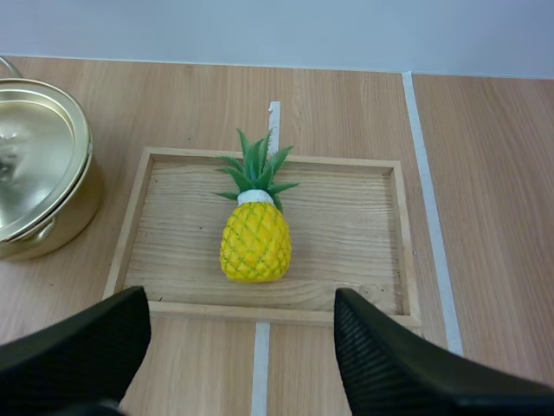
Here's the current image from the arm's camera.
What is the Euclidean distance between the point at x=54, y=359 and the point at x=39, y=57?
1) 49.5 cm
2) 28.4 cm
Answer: 1
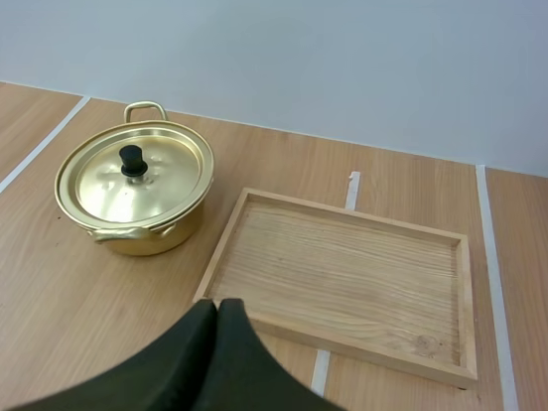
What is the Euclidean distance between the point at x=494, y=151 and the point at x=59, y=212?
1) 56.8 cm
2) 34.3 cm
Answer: 1
